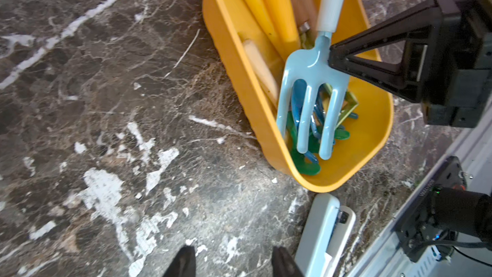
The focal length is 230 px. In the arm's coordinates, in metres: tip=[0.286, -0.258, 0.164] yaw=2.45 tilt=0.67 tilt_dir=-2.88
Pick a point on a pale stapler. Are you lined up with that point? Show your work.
Pale stapler: pixel (321, 244)
Going straight down, the gripper lands at: (170, 191)
Offset right in the picture ≈ 0.169 m
Offset up in the picture ≈ -0.065 m
Picture right, in the arm's axes = (cos(yaw), sin(yaw)) = (cos(2.45), sin(2.45)) = (-0.770, 0.638)
Picture up, in the arm's axes = (-sin(yaw), cos(yaw)) = (-0.638, -0.770)
Move = offset right * picture right + offset up * picture up = 0.169 * (-0.770, 0.638) + (-0.065) * (-0.638, -0.770) = (-0.089, 0.158) m
Goal = tip + move = (0.286, -0.258) + (-0.089, 0.158) = (0.197, -0.100) m
Length of the move = sqrt((-0.089)^2 + 0.158^2) = 0.181 m
Lined up (within 0.02 m)? 0.181 >= 0.02, so no
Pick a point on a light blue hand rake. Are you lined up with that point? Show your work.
Light blue hand rake: pixel (310, 72)
Going straight down, the gripper lands at: (170, 191)
Offset right in the picture ≈ 0.128 m
Offset up in the picture ≈ 0.112 m
Picture right, in the arm's axes = (cos(yaw), sin(yaw)) = (cos(2.45), sin(2.45)) = (-0.770, 0.638)
Picture up, in the arm's axes = (-sin(yaw), cos(yaw)) = (-0.638, -0.770)
Move = offset right * picture right + offset up * picture up = 0.128 * (-0.770, 0.638) + 0.112 * (-0.638, -0.770) = (-0.170, -0.005) m
Goal = tip + move = (0.286, -0.258) + (-0.170, -0.005) = (0.116, -0.263) m
Length of the move = sqrt((-0.170)^2 + (-0.005)^2) = 0.170 m
Lined up (within 0.02 m)? 0.170 >= 0.02, so no
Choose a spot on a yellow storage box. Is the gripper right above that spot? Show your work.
Yellow storage box: pixel (221, 15)
Going straight down, the gripper lands at: (170, 191)
Offset right in the picture ≈ 0.029 m
Offset up in the picture ≈ 0.146 m
Picture right, in the arm's axes = (cos(yaw), sin(yaw)) = (cos(2.45), sin(2.45)) = (-0.770, 0.638)
Picture up, in the arm's axes = (-sin(yaw), cos(yaw)) = (-0.638, -0.770)
Move = offset right * picture right + offset up * picture up = 0.029 * (-0.770, 0.638) + 0.146 * (-0.638, -0.770) = (-0.115, -0.094) m
Goal = tip + move = (0.286, -0.258) + (-0.115, -0.094) = (0.171, -0.352) m
Length of the move = sqrt((-0.115)^2 + (-0.094)^2) = 0.149 m
Lined up (within 0.02 m)? 0.149 >= 0.02, so no
